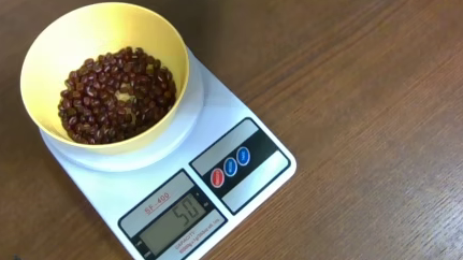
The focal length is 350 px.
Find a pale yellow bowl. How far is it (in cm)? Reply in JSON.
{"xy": [105, 72], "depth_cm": 28.9}
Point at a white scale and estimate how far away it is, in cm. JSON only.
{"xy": [207, 202], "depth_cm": 27.9}
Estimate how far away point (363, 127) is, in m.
0.321
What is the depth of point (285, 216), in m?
0.293
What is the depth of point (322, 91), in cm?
33.5
